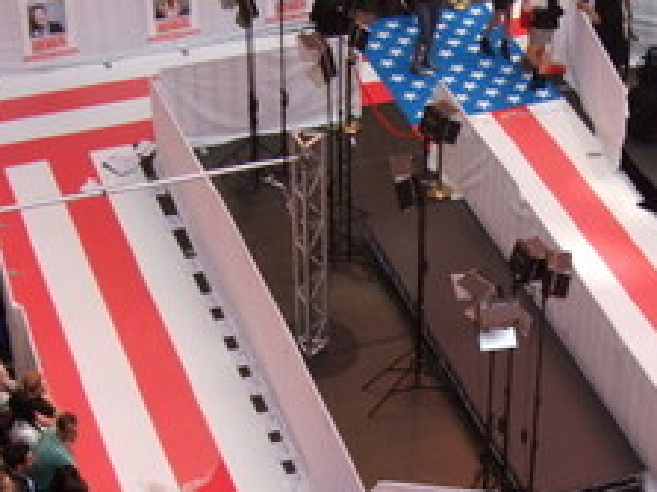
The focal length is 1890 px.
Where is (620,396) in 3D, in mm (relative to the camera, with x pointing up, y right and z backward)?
(-1186, 2302, -14775)

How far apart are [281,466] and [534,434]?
2061 mm

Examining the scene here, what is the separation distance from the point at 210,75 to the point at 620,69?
405cm

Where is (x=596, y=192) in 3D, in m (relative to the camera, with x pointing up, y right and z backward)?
(0.51, 2.54, -17.83)

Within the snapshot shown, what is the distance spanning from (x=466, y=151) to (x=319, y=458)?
13.8ft

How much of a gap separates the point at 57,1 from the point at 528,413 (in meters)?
7.29

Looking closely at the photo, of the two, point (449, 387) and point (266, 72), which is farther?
point (266, 72)

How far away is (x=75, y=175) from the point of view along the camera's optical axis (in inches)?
720

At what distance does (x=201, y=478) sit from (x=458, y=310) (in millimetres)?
2751

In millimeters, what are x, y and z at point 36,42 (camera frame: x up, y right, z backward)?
(2047, -2928, -19609)

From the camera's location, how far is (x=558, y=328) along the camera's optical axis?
51.8 feet

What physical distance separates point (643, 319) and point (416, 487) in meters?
4.01

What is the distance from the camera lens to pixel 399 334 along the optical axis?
16127mm

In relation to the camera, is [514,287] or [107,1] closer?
[514,287]

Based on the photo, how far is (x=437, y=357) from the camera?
1573cm

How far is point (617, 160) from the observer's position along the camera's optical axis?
18.1m

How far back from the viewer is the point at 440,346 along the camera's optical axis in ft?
51.7

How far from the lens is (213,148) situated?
18781mm

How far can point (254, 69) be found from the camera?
18.4 metres

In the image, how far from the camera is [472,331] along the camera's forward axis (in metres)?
15.9
